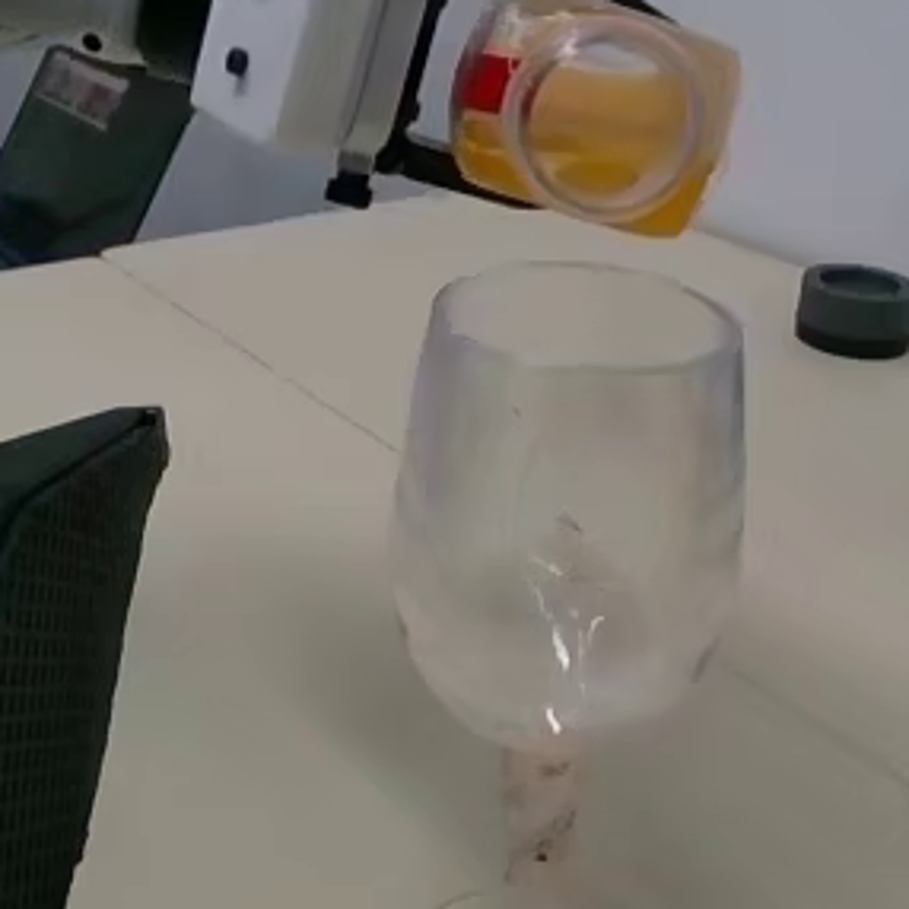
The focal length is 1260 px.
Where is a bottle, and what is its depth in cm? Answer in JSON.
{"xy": [592, 106], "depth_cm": 25.4}
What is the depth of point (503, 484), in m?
0.21
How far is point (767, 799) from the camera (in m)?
0.36
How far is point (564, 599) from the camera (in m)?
0.21
